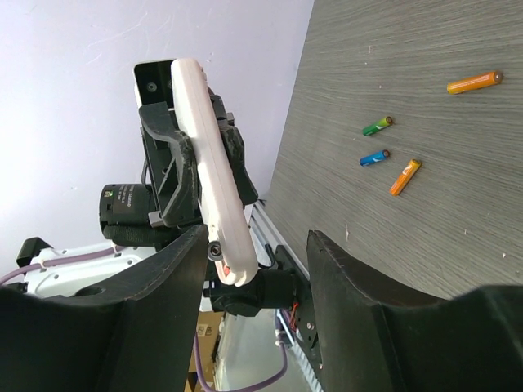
Question: Please report the distance between the lens and the thin red-orange battery at pixel (493, 77). In inches, please. No need to be exact. Digits only.
Answer: 10

Question: can u tell if the thin red-orange battery at pixel (493, 77) is left or right of gripper
Answer: right

